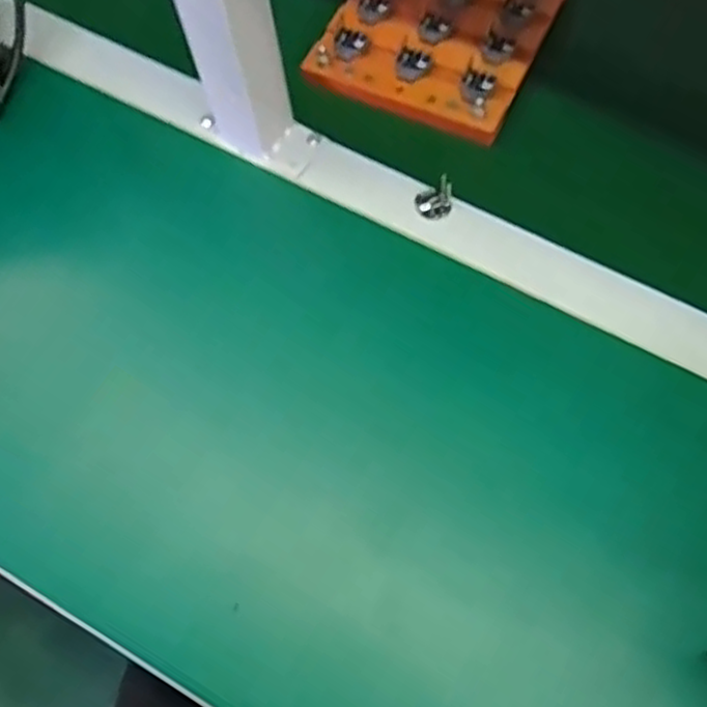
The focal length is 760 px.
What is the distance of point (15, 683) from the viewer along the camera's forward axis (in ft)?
3.39

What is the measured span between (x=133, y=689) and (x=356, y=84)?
0.48 metres

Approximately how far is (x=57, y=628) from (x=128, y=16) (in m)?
0.80

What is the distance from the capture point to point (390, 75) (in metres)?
0.55

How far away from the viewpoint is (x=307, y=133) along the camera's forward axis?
20.84 inches

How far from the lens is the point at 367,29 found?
56.5 cm

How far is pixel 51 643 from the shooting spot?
1060mm

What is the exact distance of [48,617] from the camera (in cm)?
105.4

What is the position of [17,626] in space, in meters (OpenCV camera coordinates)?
(-0.459, 0.377, 1.058)

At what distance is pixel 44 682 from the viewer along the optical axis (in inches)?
41.01

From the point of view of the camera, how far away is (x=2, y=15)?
22.67 inches

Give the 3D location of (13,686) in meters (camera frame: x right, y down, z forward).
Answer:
(-0.454, 0.450, 1.033)

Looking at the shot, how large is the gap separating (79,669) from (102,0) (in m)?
0.85

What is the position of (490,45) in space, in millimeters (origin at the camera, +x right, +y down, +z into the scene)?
(101, -222, 552)

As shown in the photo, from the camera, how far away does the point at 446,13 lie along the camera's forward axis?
0.57m

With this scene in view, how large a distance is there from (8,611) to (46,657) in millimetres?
82
